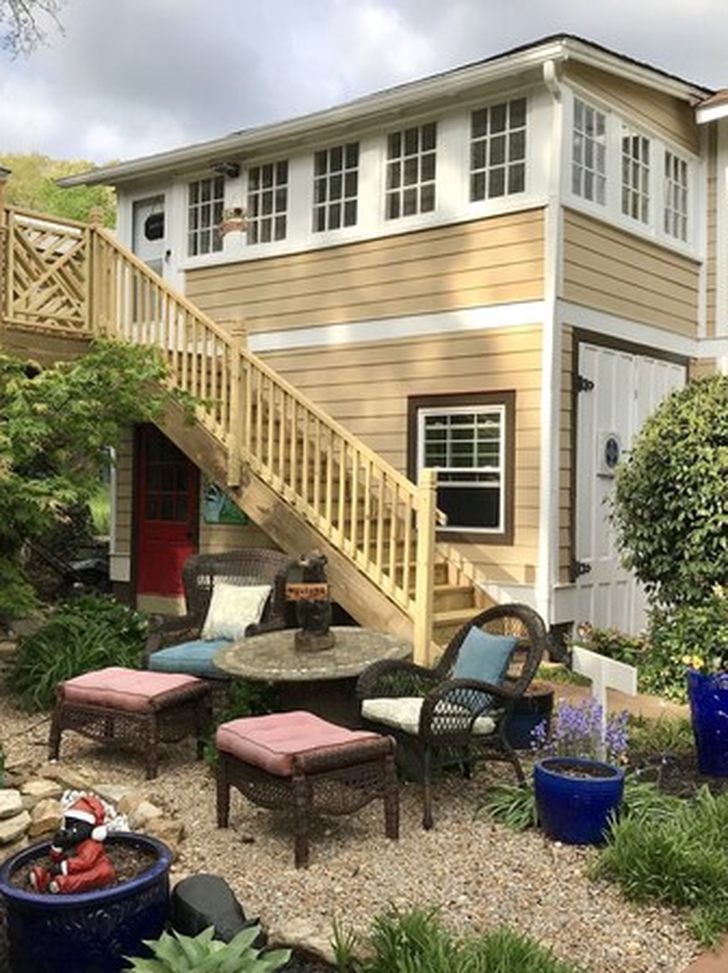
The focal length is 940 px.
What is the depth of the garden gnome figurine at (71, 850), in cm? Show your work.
Endpoints: (81, 795), (81, 893)
Physical span ≈ 31.4 cm
Apparent span = 893 - 795 = 98 px
Distance = focal length · physical span / apparent span = 940 · 31.4 / 98 = 301.2 cm
